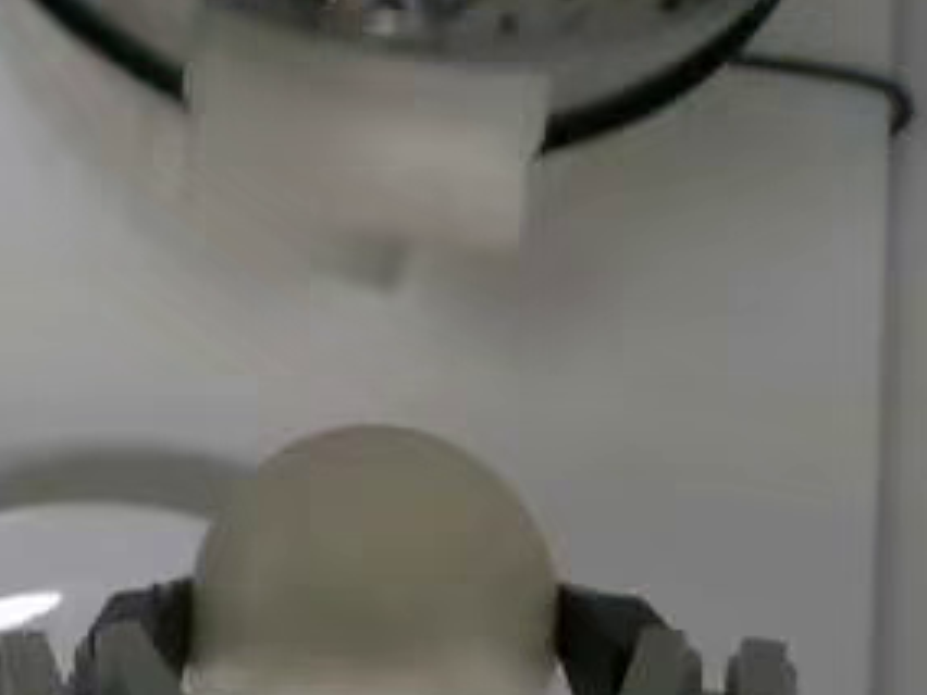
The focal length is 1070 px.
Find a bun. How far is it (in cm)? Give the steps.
Position in the image: (367, 566)
Endpoints: (197, 566), (553, 566)
Span in the image = 553 - 197 = 356 px
Actual span ≈ 7.8 cm
Distance = focal length × actual span / span in the image = 1070 × 7.8 / 356 = 23.4 cm
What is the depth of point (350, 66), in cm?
24.0
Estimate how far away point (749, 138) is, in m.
0.487
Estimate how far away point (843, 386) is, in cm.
47.0
